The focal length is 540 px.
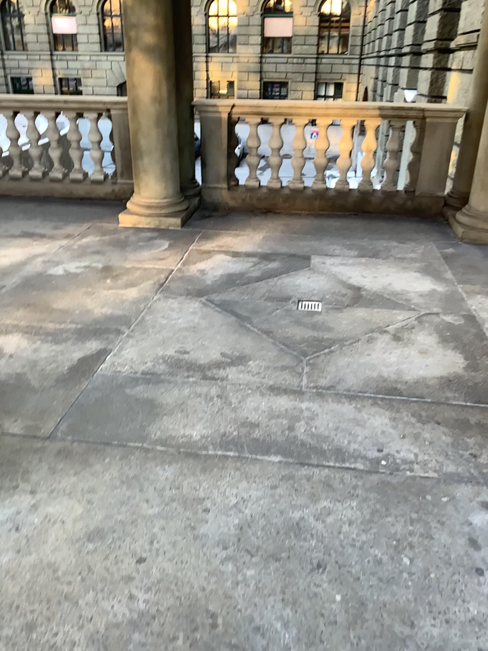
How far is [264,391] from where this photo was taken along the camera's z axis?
96.3 inches

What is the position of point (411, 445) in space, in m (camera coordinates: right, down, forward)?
(0.66, 0.50, 2.11)

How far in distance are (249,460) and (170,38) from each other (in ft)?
12.5

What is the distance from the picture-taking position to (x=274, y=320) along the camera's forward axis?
3.13 meters

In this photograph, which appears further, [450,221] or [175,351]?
[450,221]

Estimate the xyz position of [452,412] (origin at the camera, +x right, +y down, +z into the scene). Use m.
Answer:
(0.90, 0.40, 2.31)

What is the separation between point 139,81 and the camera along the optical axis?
4520 millimetres

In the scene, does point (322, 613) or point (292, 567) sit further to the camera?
point (292, 567)

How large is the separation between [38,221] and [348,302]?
120 inches

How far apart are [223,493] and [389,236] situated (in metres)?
3.40

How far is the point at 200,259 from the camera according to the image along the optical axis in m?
4.06

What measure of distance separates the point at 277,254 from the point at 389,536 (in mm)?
2779

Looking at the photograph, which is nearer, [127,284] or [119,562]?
[119,562]

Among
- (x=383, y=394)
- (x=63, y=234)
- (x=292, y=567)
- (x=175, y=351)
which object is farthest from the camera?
(x=63, y=234)

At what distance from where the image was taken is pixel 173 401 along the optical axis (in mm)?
2367

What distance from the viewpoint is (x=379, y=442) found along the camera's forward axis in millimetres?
2123

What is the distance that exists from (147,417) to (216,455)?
0.38m

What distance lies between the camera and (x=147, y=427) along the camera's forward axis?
2.20 meters

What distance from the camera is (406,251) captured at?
431 centimetres

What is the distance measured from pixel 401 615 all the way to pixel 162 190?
4105 mm

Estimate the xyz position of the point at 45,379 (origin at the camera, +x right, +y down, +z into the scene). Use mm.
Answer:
(-918, 282, 2508)

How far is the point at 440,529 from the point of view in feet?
5.65

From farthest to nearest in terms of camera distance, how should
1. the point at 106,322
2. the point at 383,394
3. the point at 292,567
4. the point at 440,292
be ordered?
1. the point at 440,292
2. the point at 106,322
3. the point at 383,394
4. the point at 292,567
